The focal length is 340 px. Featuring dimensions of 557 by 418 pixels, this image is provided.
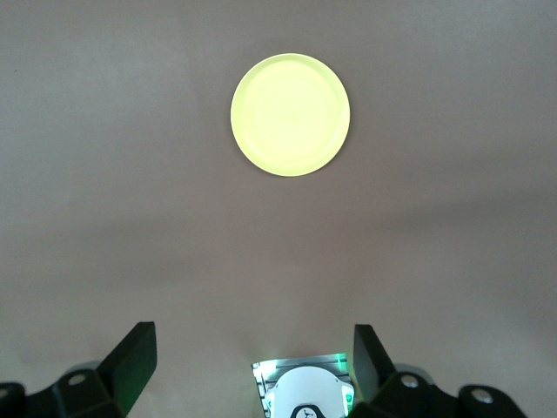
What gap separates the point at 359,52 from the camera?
50.3 cm

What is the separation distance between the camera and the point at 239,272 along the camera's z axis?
2.070 feet

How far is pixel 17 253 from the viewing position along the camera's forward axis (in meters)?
0.638

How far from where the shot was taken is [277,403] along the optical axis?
25.74 inches

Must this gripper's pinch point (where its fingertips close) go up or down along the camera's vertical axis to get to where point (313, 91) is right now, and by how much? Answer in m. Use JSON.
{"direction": "up", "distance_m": 0.244}

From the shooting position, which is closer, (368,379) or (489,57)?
(368,379)

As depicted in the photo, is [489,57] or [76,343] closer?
[489,57]

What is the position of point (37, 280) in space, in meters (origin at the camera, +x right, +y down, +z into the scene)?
(-0.477, 0.139, 0.656)

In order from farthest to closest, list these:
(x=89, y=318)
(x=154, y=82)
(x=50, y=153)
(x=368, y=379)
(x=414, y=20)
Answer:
(x=89, y=318) → (x=50, y=153) → (x=154, y=82) → (x=414, y=20) → (x=368, y=379)

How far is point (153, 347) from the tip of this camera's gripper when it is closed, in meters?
0.048

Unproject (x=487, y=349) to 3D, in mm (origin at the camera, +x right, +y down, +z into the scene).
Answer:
(410, 276, 661)

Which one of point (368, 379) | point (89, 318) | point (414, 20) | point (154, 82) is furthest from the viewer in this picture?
point (89, 318)

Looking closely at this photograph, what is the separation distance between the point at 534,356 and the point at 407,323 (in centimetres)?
26.5

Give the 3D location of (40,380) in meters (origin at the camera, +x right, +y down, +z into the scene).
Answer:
(-0.532, 0.378, 0.740)

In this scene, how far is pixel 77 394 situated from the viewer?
0.325 feet

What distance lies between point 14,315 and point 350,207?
27.94 inches

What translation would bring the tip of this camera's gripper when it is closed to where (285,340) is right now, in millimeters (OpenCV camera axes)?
(21, 201, 511)

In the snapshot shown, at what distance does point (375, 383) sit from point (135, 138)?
0.552 metres

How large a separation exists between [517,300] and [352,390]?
36.7 centimetres

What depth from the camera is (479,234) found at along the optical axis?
0.586 m

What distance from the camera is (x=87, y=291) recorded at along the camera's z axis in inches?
25.93

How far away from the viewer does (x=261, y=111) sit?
0.534 m

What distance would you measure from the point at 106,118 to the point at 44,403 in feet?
1.775

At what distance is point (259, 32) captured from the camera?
1.643ft

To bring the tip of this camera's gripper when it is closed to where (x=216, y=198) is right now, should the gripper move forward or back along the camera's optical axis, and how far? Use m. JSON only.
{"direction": "forward", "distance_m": 0.422}

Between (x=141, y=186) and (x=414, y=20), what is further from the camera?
(x=141, y=186)

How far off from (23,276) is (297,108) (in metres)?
0.618
